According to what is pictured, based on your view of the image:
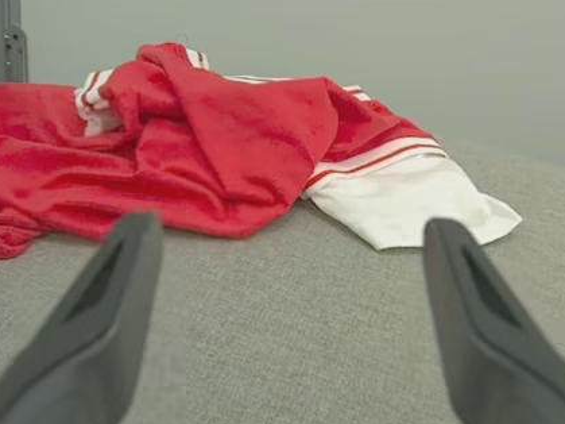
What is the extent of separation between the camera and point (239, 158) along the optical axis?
34.3 centimetres

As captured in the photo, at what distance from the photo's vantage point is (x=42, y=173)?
329 millimetres

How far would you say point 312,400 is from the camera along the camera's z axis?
25.0 centimetres

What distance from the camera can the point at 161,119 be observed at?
14.31 inches

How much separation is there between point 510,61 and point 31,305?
0.576m

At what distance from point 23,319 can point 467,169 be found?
11.66 inches

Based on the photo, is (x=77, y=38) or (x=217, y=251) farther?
(x=77, y=38)

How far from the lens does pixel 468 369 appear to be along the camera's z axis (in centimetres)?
8.8

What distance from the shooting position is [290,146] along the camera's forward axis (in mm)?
347

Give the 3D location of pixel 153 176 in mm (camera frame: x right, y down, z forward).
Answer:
(-65, -18, 328)

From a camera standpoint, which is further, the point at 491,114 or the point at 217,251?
the point at 491,114

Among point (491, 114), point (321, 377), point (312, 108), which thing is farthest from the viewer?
point (491, 114)

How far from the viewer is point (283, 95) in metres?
0.361

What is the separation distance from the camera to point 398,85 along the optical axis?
0.722 metres

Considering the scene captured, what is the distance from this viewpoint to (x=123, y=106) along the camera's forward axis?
343 millimetres

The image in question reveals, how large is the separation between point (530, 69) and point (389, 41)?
15.1cm

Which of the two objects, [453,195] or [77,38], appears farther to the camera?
[77,38]

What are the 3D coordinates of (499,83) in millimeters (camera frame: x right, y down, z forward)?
(232, -138, 702)

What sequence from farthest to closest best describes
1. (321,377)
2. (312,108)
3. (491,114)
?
(491,114) → (312,108) → (321,377)

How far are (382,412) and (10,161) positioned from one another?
217mm

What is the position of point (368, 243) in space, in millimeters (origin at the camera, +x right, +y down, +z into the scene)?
(44, 16, 339)

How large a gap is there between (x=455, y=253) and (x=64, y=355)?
58 millimetres

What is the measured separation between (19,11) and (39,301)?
24.26 inches
